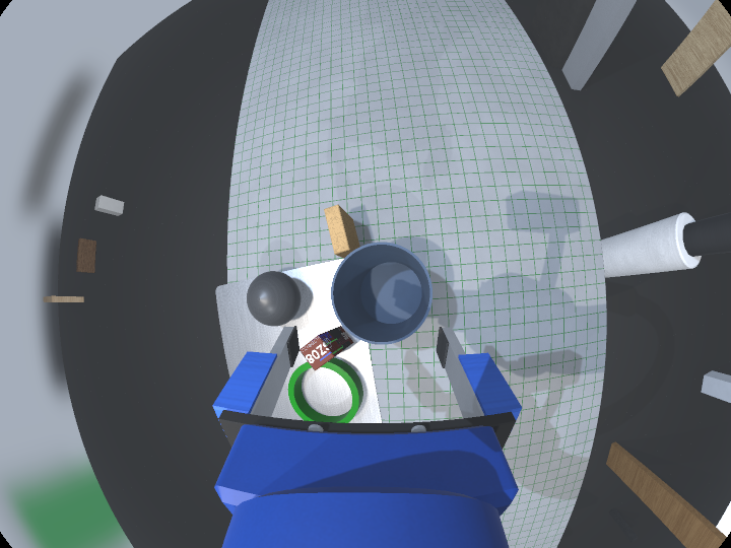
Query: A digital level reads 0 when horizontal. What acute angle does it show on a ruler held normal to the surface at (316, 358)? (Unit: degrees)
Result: 90°
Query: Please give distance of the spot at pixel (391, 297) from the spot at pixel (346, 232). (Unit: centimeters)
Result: 9.6 cm
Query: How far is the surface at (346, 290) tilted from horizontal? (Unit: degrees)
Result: 85°
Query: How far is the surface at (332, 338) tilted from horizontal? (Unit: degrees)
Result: 90°
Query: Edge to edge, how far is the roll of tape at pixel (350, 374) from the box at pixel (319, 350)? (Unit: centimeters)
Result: 0.5 cm
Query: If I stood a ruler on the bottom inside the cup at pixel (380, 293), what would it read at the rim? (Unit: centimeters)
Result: 8.5 cm
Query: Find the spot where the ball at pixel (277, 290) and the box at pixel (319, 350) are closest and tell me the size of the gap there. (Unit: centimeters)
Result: 4.1 cm
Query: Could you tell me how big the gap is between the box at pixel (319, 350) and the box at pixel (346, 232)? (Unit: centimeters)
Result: 8.0 cm
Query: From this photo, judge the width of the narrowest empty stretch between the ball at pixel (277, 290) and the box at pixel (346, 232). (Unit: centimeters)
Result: 6.6 cm
